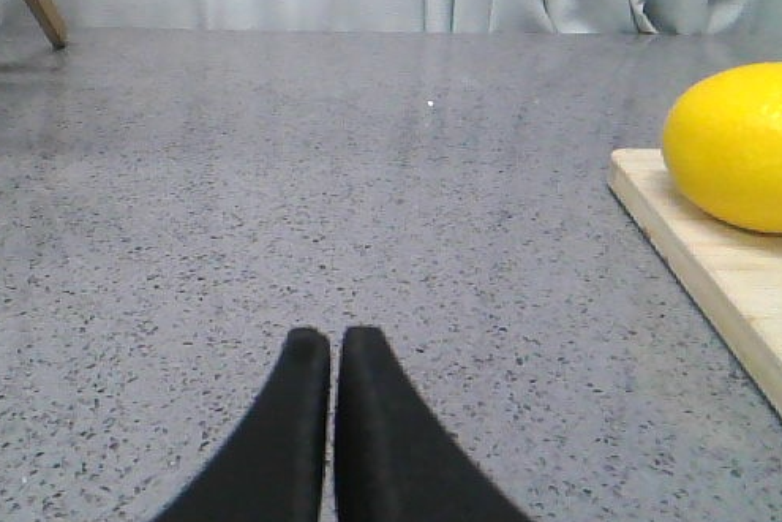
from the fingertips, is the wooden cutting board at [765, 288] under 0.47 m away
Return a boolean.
True

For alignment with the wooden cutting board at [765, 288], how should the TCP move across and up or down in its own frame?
0.151 m right and 0.065 m down

